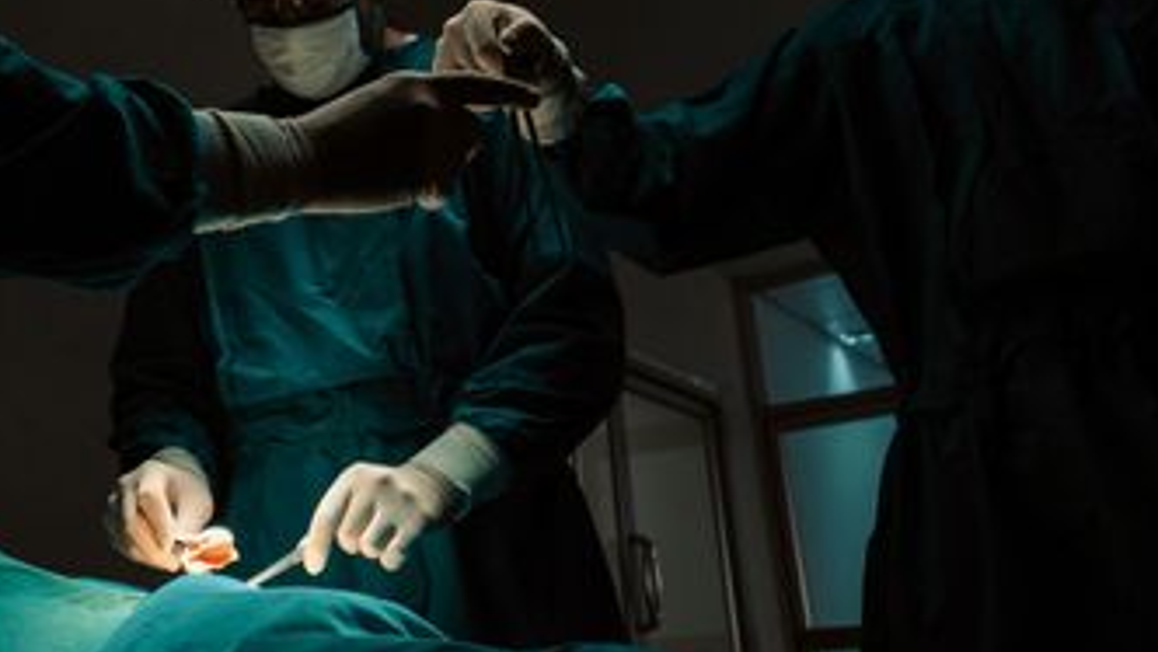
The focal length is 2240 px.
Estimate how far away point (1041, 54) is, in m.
2.237
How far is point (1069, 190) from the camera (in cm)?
212.6
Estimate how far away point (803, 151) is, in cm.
237.0
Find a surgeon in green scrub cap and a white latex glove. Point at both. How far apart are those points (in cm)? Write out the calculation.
Surgeon in green scrub cap: at (371, 326), depth ≈ 237.9 cm
White latex glove: at (378, 514), depth ≈ 216.0 cm
Difference across the image ≈ 16.6 cm
Depth difference = 237.9 − 216.0 = 21.9 cm
Straight-line distance = √(difference across the image² + depth difference²) = √(16.6² + 21.9²) = 27.5 cm
